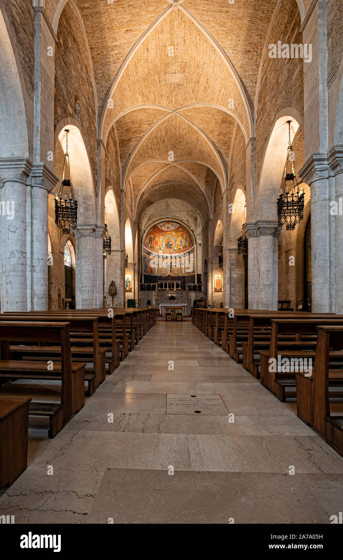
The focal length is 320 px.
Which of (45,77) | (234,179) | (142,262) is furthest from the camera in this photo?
(142,262)

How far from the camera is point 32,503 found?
168cm

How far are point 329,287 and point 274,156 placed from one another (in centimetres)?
608

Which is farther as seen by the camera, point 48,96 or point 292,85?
point 292,85

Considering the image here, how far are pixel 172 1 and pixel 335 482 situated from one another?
499 inches

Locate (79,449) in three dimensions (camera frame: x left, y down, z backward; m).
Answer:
(0.66, 1.21, -2.27)

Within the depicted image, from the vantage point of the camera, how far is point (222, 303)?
21.0 meters

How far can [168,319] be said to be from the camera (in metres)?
18.5

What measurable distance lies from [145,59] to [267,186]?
6.55m

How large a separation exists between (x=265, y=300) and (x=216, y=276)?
36.1ft

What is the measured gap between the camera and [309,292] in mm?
16438

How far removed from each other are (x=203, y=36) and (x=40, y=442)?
41.8 feet

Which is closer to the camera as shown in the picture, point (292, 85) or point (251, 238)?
point (292, 85)

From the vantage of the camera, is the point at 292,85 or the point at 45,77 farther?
the point at 292,85

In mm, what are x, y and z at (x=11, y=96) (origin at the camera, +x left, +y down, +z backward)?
(3026, -3451, -5965)

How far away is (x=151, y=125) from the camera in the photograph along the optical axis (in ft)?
51.9

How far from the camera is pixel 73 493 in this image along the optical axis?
176 cm

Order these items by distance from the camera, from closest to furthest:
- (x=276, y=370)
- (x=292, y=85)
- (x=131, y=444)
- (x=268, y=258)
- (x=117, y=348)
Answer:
1. (x=131, y=444)
2. (x=276, y=370)
3. (x=117, y=348)
4. (x=292, y=85)
5. (x=268, y=258)

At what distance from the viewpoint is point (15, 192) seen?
19.7ft

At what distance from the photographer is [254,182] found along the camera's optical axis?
452 inches

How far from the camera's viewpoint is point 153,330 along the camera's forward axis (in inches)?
487

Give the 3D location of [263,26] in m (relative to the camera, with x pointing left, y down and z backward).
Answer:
(-2.93, -8.07, -10.07)

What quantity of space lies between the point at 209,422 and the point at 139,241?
91.7 feet
